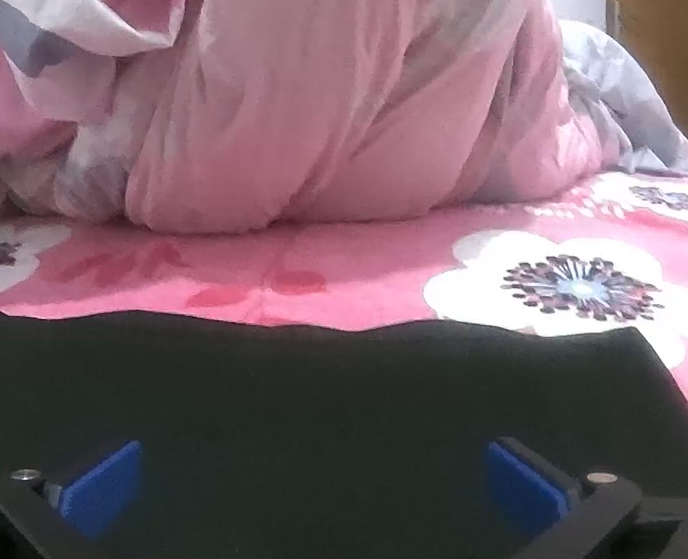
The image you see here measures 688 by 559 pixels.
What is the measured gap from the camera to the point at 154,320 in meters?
0.36

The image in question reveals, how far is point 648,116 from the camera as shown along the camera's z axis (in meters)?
0.82

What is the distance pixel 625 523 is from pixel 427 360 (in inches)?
9.23

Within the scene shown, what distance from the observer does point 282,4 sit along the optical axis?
36.7cm

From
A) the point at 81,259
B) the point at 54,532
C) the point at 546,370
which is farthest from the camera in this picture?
the point at 81,259

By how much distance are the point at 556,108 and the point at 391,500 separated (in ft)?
1.71

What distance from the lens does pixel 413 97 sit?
0.46 metres

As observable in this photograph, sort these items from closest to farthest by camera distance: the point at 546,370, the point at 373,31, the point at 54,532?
1. the point at 54,532
2. the point at 546,370
3. the point at 373,31

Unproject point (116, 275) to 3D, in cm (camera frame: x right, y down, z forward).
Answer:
(-20.3, -0.6, 47.1)

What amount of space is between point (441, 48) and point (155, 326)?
1.028ft

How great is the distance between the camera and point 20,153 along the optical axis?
20.37 inches

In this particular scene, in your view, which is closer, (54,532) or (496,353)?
(54,532)

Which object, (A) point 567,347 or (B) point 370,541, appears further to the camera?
(A) point 567,347

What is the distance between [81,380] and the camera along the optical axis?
290mm

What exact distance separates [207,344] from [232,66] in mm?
208

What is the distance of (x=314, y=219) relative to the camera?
555mm

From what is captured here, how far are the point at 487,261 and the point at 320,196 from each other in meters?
0.17

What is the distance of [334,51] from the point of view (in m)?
0.40

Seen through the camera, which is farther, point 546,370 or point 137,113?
point 137,113

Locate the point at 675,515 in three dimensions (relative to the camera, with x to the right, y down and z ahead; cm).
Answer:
(5.5, 3.7, 7.4)

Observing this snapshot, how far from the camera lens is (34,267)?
493 mm

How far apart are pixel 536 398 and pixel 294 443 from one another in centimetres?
12.3

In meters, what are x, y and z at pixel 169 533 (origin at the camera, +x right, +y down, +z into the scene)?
(-0.066, 0.097, 0.192)
